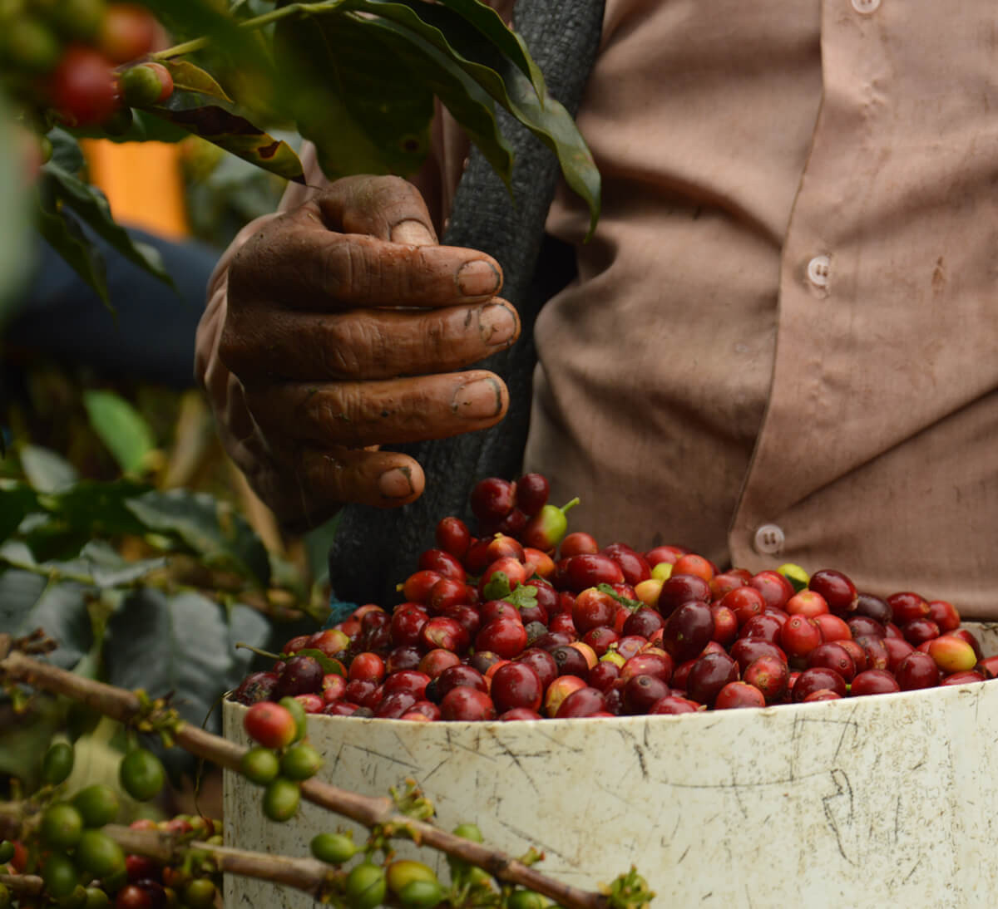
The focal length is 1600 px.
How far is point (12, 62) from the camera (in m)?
0.284
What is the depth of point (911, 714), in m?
0.418
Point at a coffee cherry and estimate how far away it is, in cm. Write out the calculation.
Pixel: (84, 86)
Edge pixels: (76, 44), (89, 125)
Apparent span = √((89 − 76)² + (125 − 44)²) = 82 px
Physical span ≈ 1.5 cm
Depth = focal length × physical span / apparent span = 1600 × 1.5 / 82 = 29.3 cm
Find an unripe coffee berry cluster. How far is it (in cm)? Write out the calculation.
Pixel: (279, 755)
Edge pixels: (275, 704), (284, 820)
Apparent span = √((284 − 275)² + (820 − 704)²) = 116 px
Physical span ≈ 2.6 cm
Depth = focal length × physical span / apparent span = 1600 × 2.6 / 116 = 35.9 cm
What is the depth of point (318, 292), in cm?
51.3
